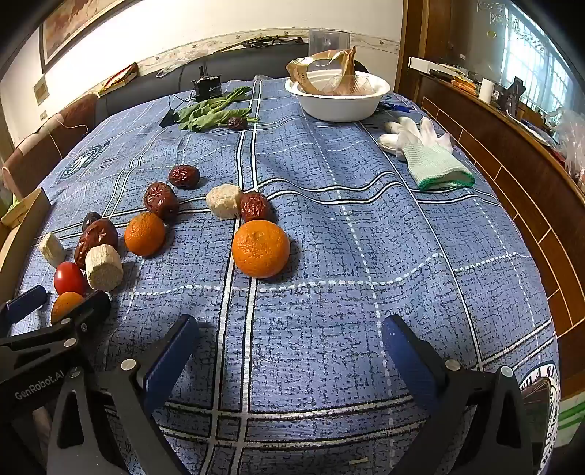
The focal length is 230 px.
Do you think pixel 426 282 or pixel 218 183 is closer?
pixel 426 282

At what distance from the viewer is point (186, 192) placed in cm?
18.4

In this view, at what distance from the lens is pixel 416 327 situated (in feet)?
0.325

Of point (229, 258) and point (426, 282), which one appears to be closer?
point (426, 282)

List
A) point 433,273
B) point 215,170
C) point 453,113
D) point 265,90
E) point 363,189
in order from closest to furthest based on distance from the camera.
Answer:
1. point 433,273
2. point 363,189
3. point 215,170
4. point 265,90
5. point 453,113

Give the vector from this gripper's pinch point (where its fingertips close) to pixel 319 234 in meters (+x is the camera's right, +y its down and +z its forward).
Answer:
(0.018, -0.048, 0.012)

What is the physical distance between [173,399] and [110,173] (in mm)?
294

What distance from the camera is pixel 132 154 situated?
0.811 feet

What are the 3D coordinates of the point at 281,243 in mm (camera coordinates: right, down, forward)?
(-4, -5, 118)

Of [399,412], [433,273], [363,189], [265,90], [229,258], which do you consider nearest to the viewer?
[399,412]

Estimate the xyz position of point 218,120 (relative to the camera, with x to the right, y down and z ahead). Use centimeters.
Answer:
(-9.8, -18.4, 26.4)

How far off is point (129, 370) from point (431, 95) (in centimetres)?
103.3

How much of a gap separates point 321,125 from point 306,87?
64 millimetres

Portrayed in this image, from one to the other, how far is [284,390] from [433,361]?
67 mm

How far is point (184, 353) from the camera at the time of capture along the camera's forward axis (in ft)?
0.281

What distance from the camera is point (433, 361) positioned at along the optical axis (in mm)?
62

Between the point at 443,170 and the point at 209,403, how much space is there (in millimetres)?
249

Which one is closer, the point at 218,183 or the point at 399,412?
the point at 399,412

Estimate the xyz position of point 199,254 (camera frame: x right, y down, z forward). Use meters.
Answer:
(-0.059, 0.002, 0.140)

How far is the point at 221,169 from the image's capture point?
7.78 inches

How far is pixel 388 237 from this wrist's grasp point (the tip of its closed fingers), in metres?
0.083

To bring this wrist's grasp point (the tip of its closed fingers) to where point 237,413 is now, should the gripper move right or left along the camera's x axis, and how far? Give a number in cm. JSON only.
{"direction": "left", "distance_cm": 2.5}

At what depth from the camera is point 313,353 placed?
0.102 meters

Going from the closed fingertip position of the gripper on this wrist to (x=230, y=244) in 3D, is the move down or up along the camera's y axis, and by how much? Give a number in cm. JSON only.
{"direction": "up", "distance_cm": 4.2}

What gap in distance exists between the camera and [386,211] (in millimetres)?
153

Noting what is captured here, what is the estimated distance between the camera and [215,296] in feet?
0.395

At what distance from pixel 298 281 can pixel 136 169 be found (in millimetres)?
235
